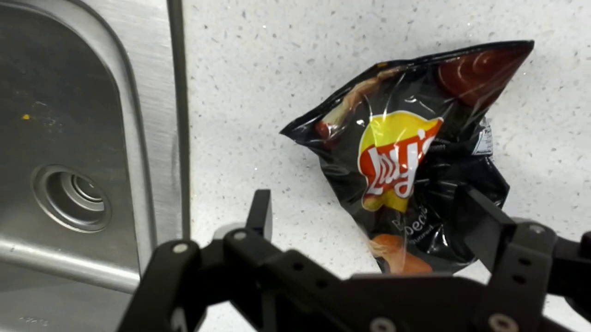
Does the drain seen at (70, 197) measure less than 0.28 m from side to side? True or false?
True.

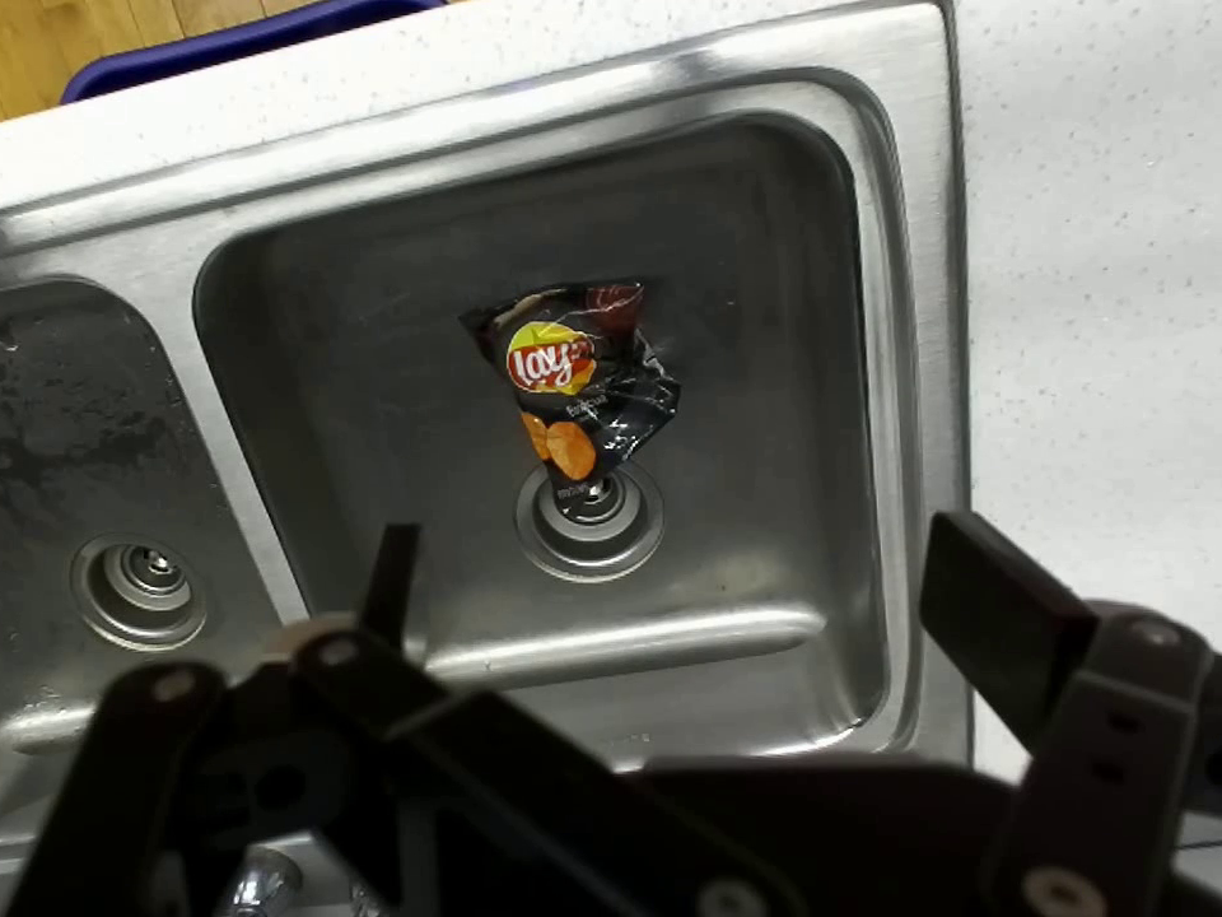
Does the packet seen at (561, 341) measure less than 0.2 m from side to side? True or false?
True.

